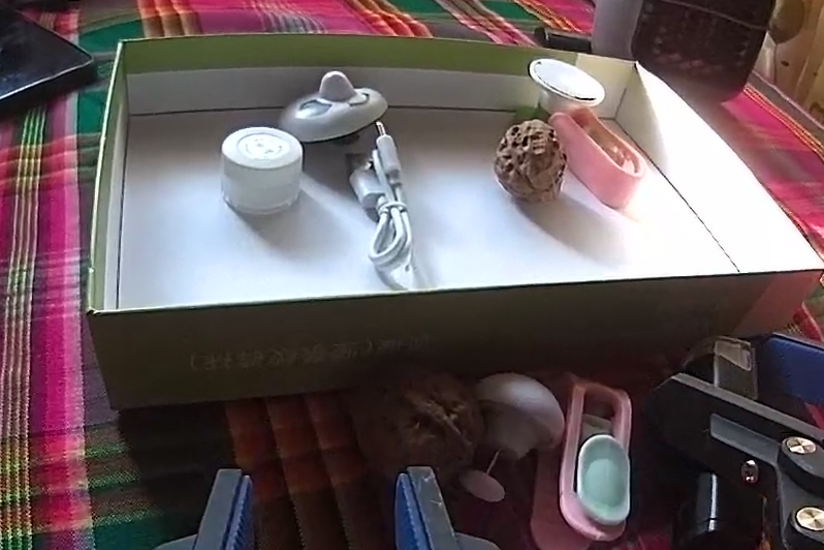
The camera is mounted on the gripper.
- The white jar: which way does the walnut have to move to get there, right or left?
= left
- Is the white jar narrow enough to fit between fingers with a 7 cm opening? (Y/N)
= Y
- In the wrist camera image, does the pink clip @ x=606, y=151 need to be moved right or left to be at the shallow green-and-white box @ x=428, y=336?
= left
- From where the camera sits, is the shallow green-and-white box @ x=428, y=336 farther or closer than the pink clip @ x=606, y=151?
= closer
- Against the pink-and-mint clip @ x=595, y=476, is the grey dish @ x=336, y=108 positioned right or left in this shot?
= left
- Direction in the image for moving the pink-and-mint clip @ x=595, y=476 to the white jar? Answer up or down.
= up
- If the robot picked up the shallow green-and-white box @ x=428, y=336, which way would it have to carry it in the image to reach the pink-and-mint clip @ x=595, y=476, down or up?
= down
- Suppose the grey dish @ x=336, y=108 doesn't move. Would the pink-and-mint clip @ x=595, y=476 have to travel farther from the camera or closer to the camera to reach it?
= farther
